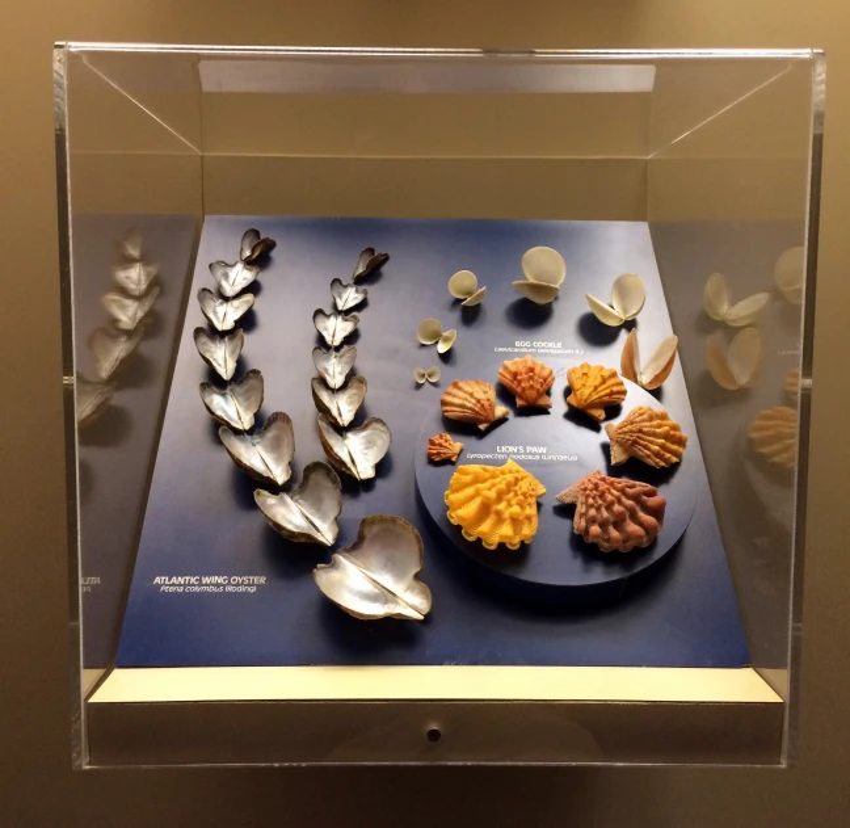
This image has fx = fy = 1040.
<question>At what distance from the camera does the spot at pixel (218, 263) appear? Reply in plain English.</question>
<answer>The estimated depth of the spot at pixel (218, 263) from the camera is 134.4 cm.</answer>
<question>What is the Euclidean distance between the spot at pixel (189, 314) and the yellow scallop shell at (495, 504)? Reply in plain English.</question>
<answer>The 3D distance between the spot at pixel (189, 314) and the yellow scallop shell at (495, 504) comes to 49.6 cm.</answer>
<question>Where along the depth axis is the ribbed scallop shell at (615, 512), counting from the camera? Reply in plain English.</question>
<answer>In this image, the depth of the ribbed scallop shell at (615, 512) is roughly 107.0 cm.</answer>
<question>Distance from the spot at pixel (509, 396) to the silver wing oyster shell at (378, 572)? Reply in plain English.</question>
<answer>The real-world distance between the silver wing oyster shell at (378, 572) and the spot at pixel (509, 396) is approximately 27.8 cm.</answer>
<question>For this image, determine the depth of the silver wing oyster shell at (378, 572). Reply in plain English.</question>
<answer>From the look of it, the silver wing oyster shell at (378, 572) is 106.1 cm from the camera.</answer>
